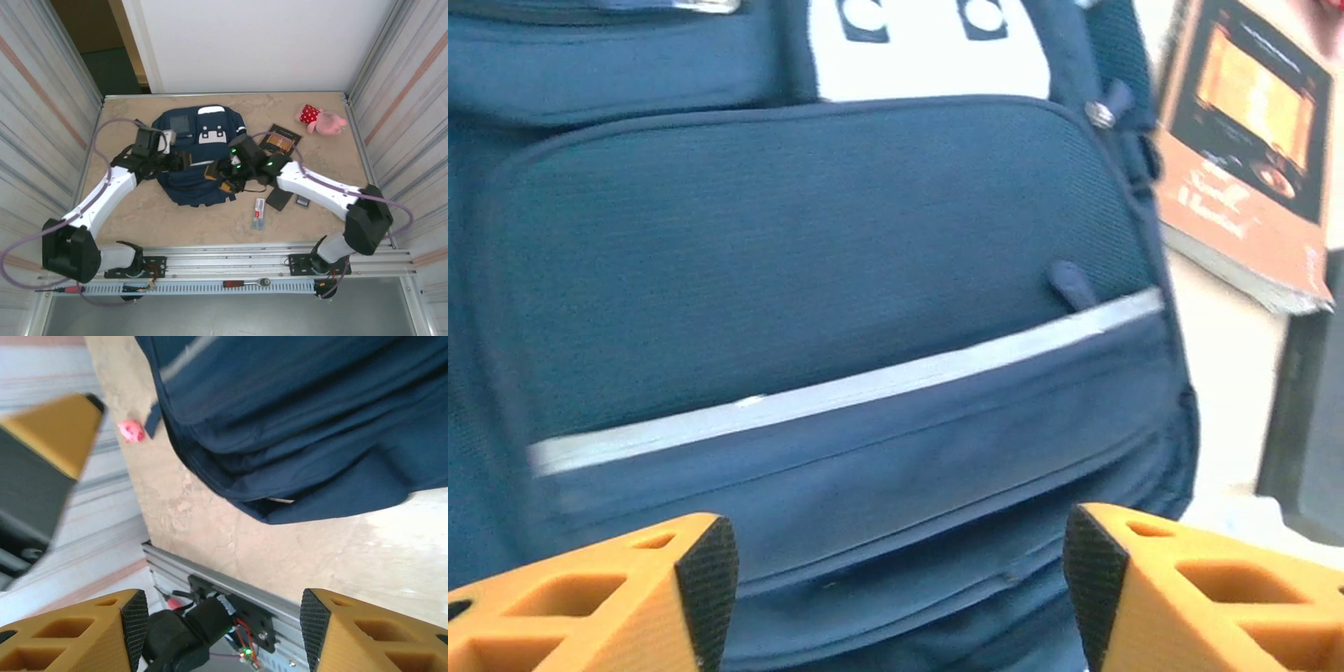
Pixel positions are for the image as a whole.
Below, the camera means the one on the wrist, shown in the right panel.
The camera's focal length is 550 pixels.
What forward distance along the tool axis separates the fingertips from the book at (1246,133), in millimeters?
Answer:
333 mm
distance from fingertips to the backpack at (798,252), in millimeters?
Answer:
113 mm
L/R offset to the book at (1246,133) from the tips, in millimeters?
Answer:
238 mm right
